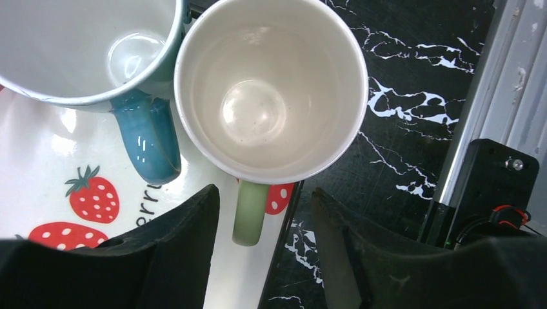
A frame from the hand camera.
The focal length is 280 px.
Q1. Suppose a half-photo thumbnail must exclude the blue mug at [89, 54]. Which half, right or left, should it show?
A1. right

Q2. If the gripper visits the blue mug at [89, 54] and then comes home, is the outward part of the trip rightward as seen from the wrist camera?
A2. no

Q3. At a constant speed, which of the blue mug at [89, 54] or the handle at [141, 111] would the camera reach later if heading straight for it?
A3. the blue mug

